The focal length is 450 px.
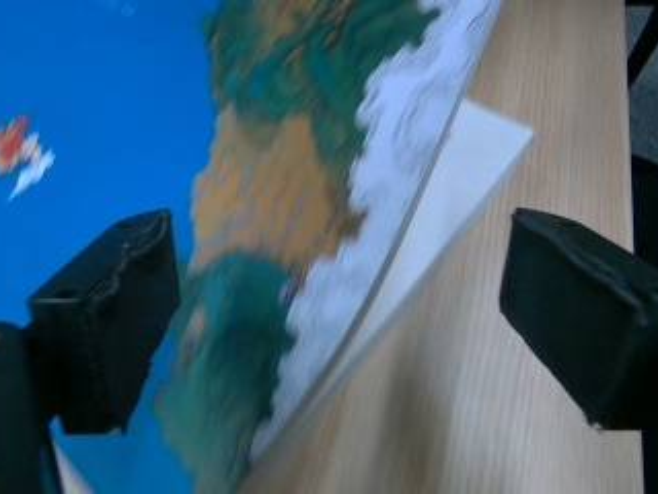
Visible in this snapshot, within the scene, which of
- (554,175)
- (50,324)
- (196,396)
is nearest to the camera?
(50,324)

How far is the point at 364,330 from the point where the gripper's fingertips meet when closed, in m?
0.041

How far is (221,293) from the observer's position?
0.105m

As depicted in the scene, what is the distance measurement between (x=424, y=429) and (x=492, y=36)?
0.183 meters

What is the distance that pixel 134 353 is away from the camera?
0.257ft

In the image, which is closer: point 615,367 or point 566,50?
point 615,367

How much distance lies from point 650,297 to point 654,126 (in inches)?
47.53

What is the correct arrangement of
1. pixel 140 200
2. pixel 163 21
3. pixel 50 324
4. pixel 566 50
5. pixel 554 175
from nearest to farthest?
pixel 50 324 < pixel 140 200 < pixel 163 21 < pixel 554 175 < pixel 566 50

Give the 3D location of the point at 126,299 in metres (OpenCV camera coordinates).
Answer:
(-0.035, 0.009, 0.075)

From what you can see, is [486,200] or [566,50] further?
[566,50]

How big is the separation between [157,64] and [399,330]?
0.121 m

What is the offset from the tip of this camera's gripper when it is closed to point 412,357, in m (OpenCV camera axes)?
(0.021, 0.029, 0.030)

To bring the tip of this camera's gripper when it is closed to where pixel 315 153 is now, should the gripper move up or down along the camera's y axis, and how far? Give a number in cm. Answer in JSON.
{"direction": "up", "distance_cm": 3.1}

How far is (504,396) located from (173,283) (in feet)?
0.338

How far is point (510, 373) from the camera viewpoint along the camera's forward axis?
140 millimetres

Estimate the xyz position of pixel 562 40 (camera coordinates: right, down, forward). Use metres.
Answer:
(0.110, -0.097, 0.213)

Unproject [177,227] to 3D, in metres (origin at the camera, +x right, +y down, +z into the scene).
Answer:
(-0.040, -0.005, 0.116)

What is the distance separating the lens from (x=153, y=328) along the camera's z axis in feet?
0.281

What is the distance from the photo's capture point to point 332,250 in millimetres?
111

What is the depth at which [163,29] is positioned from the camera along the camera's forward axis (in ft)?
0.499

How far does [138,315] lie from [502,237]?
0.424 feet

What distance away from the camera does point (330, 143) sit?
0.395ft

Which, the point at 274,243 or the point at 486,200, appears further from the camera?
the point at 486,200

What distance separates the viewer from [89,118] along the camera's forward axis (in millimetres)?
148

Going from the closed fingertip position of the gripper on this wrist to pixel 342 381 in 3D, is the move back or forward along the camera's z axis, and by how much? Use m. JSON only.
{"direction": "forward", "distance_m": 0.027}

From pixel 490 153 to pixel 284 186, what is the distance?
4.15 inches

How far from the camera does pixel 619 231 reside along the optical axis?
16.3cm
